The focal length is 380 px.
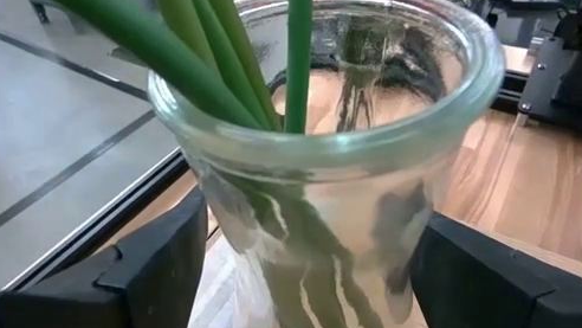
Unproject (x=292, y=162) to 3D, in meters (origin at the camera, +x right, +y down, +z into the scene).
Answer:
(0.000, 0.000, 0.063)

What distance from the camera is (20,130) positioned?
6.528ft

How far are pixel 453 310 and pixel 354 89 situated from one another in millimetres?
70

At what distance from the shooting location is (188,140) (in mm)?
70

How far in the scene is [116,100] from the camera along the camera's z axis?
215.1 centimetres

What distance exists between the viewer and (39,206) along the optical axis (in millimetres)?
1574

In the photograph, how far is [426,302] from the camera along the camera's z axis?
0.304ft

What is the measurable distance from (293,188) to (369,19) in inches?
2.56

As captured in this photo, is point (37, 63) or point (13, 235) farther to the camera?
point (37, 63)

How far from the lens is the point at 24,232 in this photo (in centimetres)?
147.6

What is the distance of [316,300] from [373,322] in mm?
20

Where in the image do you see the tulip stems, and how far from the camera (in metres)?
[235, 43], 0.077 metres

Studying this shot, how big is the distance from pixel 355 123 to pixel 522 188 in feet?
1.158

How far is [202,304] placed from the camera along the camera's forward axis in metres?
0.176

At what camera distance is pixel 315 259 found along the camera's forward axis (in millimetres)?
84

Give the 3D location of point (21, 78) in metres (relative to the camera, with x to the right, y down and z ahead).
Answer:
(-1.787, -0.565, 2.425)

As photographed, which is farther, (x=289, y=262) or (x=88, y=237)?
(x=88, y=237)

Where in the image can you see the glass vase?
[330,173]

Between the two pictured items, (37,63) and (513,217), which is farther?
(37,63)
